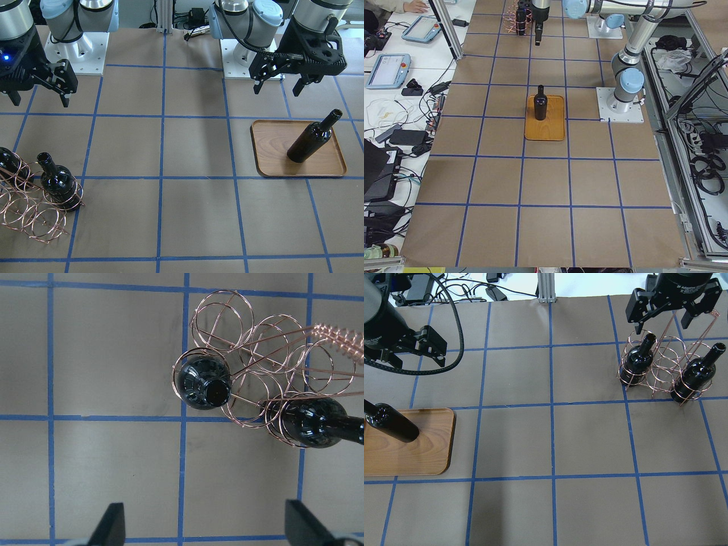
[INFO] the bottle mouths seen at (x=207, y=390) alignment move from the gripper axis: Right: 1.0 centimetres and up: 6.8 centimetres.
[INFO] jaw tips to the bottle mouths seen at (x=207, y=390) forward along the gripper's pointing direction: 9.1 centimetres.
